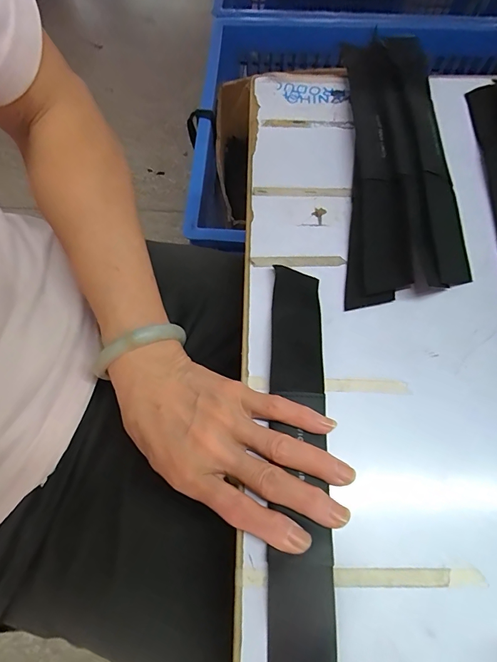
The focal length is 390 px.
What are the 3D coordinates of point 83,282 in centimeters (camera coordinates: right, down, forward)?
(-11.6, -3.4, 27.3)

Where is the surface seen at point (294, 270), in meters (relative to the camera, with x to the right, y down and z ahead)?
(0.037, -0.049, 0.313)

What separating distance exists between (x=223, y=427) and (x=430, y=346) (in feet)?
0.536

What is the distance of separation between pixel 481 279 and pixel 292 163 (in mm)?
207

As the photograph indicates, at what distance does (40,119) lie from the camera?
24.8cm

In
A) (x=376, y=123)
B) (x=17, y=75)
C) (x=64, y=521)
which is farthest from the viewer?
(x=376, y=123)

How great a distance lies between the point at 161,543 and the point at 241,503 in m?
0.100

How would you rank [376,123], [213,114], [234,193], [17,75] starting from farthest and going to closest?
[234,193] → [213,114] → [376,123] → [17,75]

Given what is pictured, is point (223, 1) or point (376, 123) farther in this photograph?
point (223, 1)

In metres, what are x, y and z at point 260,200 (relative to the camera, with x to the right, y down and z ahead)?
(0.011, -0.117, 0.346)

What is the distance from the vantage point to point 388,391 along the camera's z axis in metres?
0.275

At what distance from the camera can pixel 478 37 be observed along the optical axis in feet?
2.848

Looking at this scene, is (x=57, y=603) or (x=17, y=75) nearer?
(x=17, y=75)

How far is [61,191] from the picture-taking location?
261 millimetres

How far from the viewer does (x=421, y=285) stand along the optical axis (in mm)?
298

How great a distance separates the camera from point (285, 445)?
0.241 m

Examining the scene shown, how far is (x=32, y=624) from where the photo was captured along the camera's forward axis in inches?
12.04

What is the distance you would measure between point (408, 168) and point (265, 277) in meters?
0.149

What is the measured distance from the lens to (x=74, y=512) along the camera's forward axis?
0.293 meters

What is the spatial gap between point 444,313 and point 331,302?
86 mm

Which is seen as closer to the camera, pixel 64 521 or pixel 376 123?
pixel 64 521

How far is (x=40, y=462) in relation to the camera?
0.906 ft

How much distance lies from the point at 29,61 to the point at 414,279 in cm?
29.0
